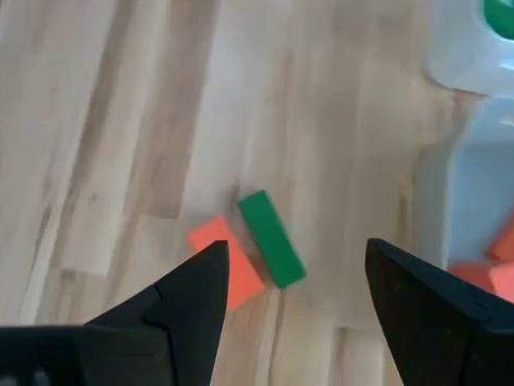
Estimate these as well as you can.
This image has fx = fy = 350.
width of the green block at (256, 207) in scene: 23 mm
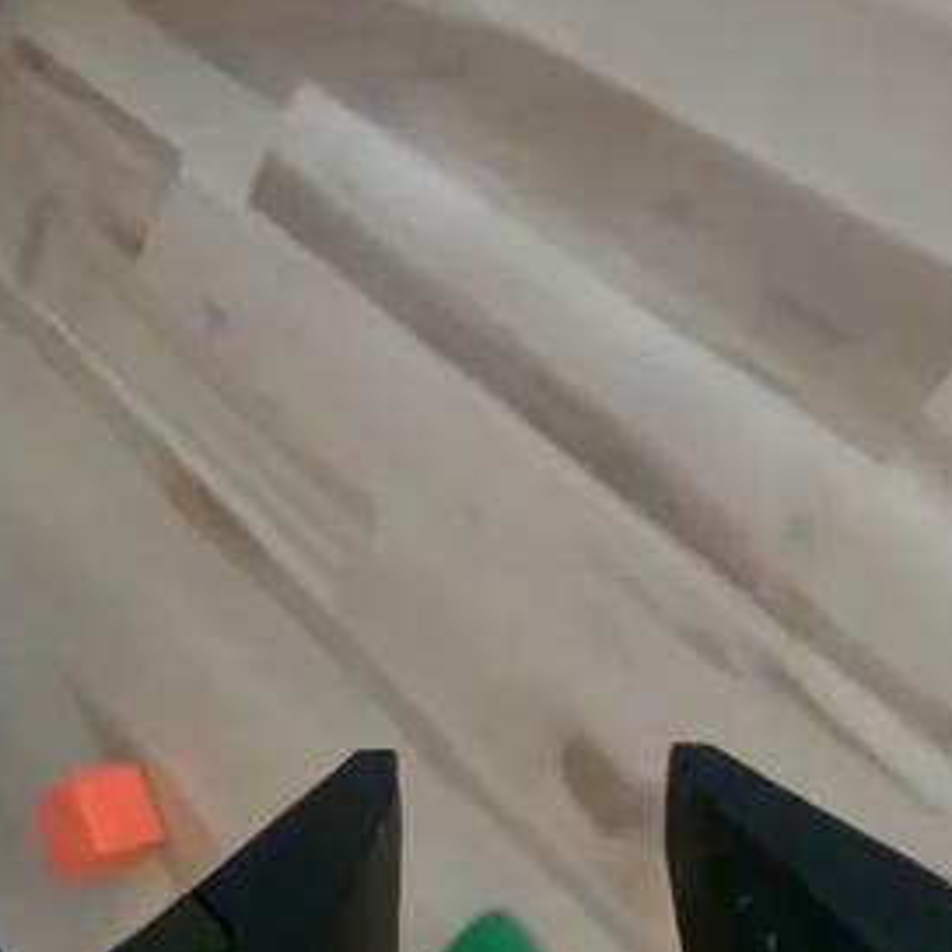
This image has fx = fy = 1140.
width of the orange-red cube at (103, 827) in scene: 39 mm
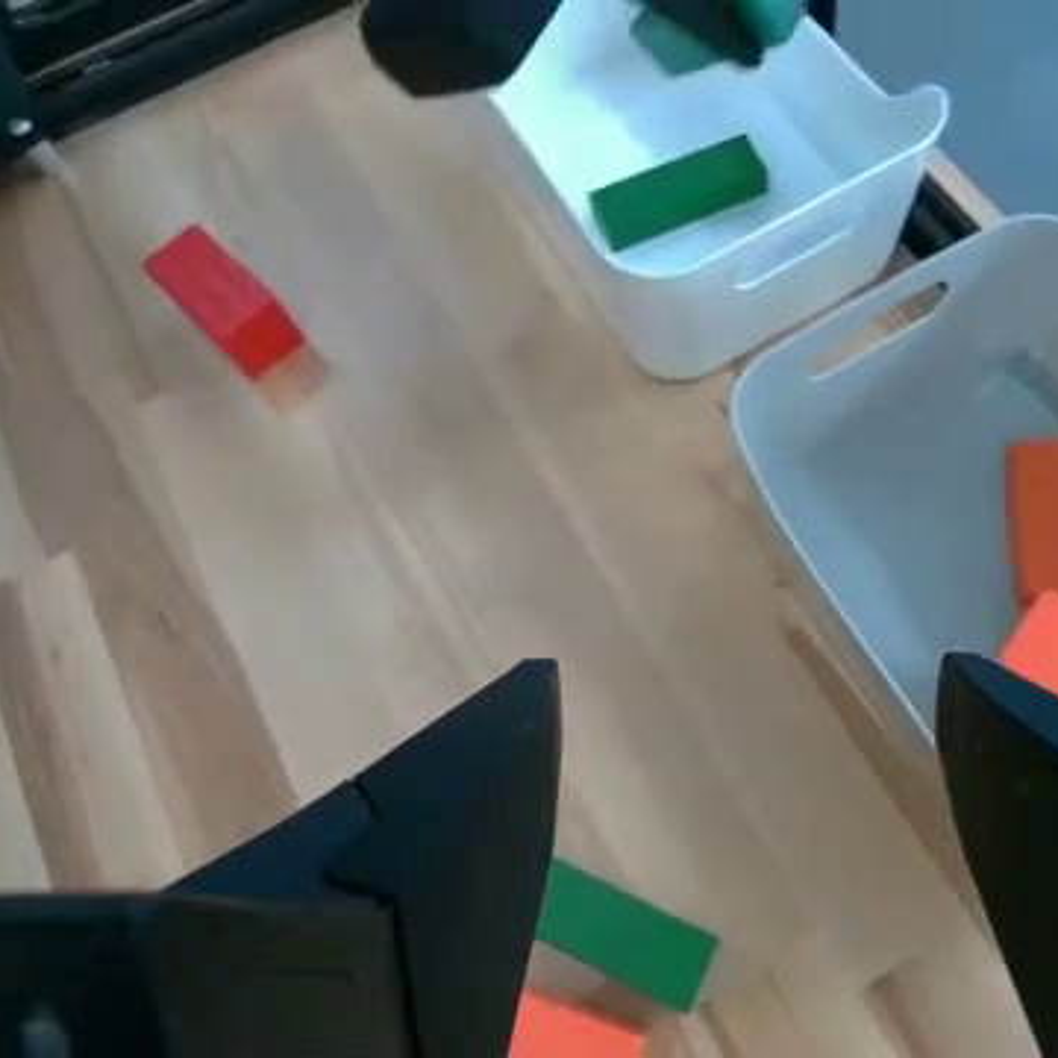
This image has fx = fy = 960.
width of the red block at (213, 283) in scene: 30 mm
